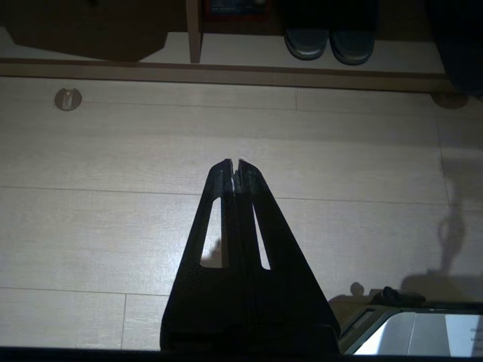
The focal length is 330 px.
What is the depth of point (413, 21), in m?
0.673
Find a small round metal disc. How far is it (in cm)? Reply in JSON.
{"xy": [67, 99], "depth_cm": 71.8}
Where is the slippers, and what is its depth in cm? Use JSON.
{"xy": [481, 61], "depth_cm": 63.4}
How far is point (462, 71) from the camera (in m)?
0.631
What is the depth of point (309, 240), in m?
0.648
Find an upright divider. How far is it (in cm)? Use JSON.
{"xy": [194, 30], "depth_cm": 57.0}
